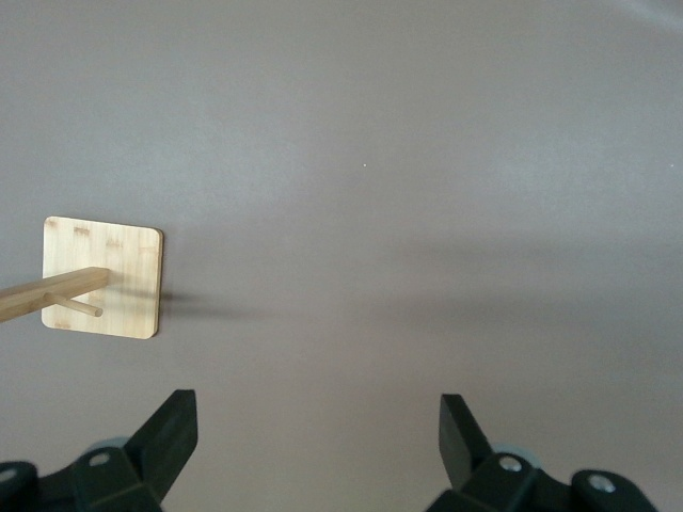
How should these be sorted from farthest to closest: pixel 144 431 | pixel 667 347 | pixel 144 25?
pixel 667 347
pixel 144 25
pixel 144 431

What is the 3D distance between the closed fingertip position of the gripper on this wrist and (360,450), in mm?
517

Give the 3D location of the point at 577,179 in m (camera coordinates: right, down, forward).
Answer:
(0.330, -0.114, 0.581)

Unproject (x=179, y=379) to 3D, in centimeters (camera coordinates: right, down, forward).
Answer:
(-24.5, 17.6, 61.1)

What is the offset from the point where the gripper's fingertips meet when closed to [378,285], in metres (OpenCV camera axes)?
(0.058, -0.027, 0.432)

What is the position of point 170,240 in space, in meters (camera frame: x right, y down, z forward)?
(-0.247, -0.028, 0.584)

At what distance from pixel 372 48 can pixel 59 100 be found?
432 millimetres

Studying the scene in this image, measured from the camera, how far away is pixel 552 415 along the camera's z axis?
0.625 m

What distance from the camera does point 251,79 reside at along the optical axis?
1.831ft

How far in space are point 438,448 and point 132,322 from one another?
489mm

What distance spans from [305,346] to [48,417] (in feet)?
1.323

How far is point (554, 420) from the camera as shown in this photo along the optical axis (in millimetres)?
626

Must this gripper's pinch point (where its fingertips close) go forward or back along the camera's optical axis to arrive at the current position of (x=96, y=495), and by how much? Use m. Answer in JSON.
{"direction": "back", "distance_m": 0.070}

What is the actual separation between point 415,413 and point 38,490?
576 millimetres

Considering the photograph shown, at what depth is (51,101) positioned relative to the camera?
55.8 centimetres

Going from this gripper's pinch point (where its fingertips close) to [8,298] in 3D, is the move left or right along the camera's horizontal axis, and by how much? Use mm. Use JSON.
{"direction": "left", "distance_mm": 318}

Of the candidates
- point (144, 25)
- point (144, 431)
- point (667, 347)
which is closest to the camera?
point (144, 431)

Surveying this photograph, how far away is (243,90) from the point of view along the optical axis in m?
0.559

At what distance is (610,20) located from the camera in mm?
554

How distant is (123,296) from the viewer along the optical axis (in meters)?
0.583

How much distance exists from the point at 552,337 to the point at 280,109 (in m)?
0.511

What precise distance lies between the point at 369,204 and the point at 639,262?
0.403m

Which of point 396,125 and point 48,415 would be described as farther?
point 48,415

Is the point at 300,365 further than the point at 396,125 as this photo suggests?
Yes

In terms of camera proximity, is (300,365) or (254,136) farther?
(300,365)

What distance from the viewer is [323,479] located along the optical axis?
2.077ft

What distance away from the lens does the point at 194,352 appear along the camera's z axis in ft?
1.986
